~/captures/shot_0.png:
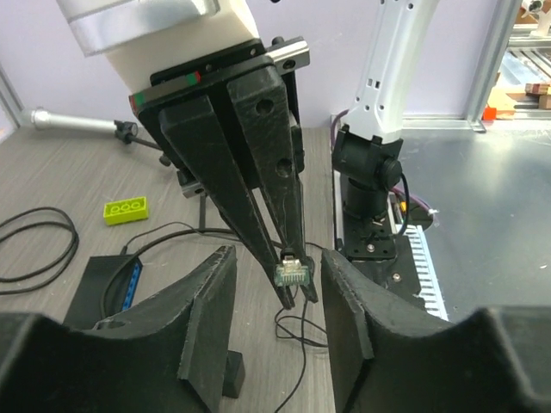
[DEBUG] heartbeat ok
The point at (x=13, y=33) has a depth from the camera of 75.2cm.
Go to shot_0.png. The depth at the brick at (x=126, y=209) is 58.9cm.
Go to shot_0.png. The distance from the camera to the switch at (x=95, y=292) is 46.8cm.
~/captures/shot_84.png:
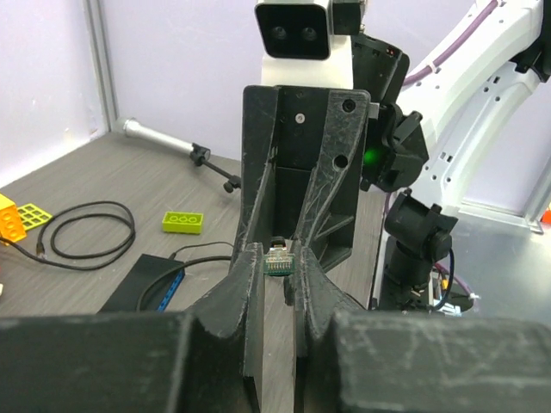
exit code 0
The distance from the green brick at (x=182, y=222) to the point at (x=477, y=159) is 45.5cm.
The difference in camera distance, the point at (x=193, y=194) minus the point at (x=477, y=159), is 28.0cm.
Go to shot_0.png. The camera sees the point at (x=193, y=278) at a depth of 10.6cm.
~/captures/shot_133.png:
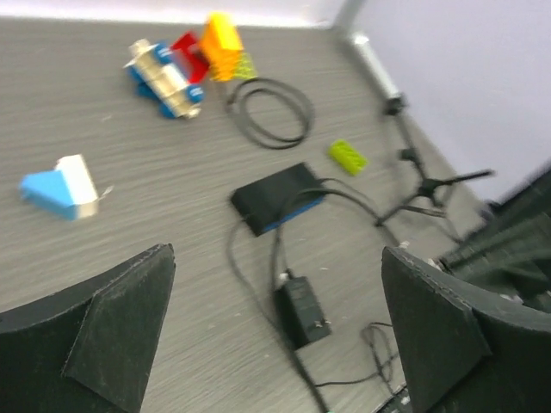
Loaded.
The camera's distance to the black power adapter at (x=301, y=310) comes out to 41.4cm.
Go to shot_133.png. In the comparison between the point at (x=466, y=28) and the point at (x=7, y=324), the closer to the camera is the point at (x=7, y=324).
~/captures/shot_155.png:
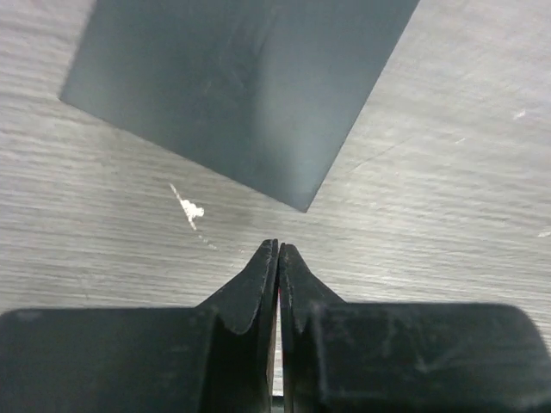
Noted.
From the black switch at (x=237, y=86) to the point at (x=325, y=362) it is 14.7cm.
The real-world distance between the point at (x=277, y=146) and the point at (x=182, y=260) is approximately 7.0cm.
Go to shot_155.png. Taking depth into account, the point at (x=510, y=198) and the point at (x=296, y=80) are 13.3cm apart.
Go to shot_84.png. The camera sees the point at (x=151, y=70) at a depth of 88.2cm.
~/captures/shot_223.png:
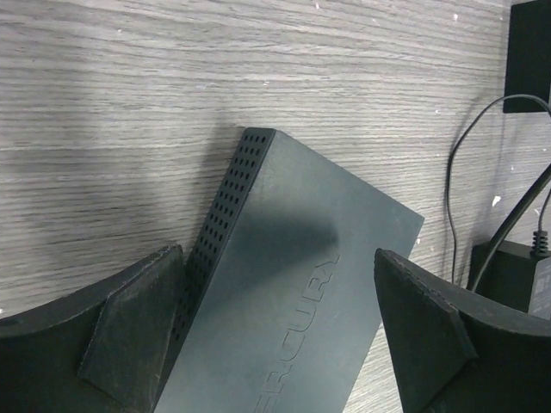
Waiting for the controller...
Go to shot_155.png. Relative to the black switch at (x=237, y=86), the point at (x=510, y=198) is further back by 3.6cm.
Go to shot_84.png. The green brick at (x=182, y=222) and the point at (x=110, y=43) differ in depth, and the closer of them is the green brick at (x=182, y=222).
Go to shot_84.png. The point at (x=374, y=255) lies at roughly 63.1cm from the camera.
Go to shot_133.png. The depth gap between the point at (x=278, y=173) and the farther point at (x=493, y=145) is 20.5cm.
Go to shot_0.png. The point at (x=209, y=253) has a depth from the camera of 54.0cm.
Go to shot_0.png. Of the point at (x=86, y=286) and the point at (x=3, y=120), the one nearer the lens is the point at (x=86, y=286).
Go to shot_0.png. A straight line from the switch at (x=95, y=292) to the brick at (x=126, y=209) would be 16.0cm long.
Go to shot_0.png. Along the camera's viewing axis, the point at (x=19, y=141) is 80.2cm out.
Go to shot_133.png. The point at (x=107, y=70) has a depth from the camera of 55.8cm.
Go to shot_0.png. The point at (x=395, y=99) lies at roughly 43.5cm from the camera.
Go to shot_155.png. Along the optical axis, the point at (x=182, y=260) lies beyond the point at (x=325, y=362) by 14.6cm.
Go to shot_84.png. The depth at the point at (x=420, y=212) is 49.2cm.
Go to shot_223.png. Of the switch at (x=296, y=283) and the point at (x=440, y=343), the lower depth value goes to the point at (x=440, y=343).
